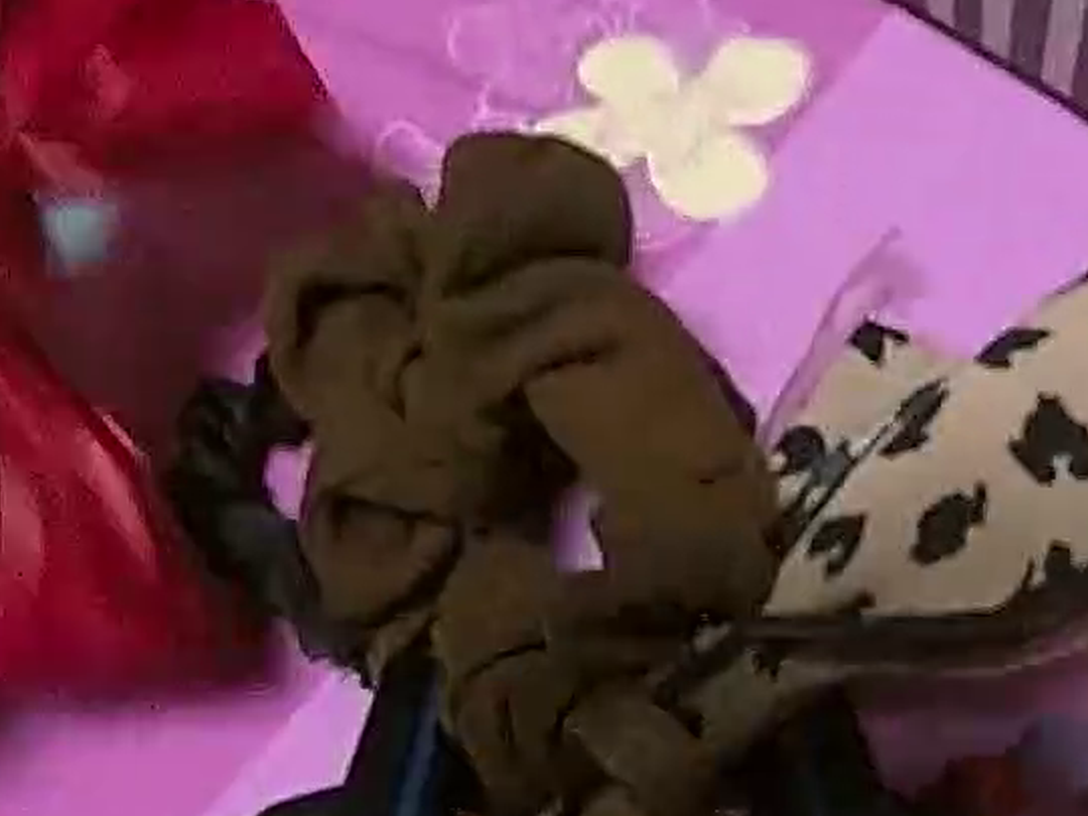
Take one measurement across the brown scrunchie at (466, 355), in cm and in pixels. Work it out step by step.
Physical size ≈ 4.7 cm
Edge pixels: (326, 616), (734, 392)
Apparent size = √((734 - 326)² + (616 - 392)²) = 465 px
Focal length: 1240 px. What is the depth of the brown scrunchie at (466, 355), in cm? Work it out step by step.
Distance from the camera = focal length × physical size / apparent size = 1240 × 4.7 / 465 = 12.5 cm
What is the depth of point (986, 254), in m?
0.154
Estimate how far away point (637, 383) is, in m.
0.116
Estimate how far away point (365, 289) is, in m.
0.130
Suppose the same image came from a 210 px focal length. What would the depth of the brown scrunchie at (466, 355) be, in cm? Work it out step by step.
Distance from the camera = focal length × physical size / apparent size = 210 × 4.7 / 465 = 2.1 cm
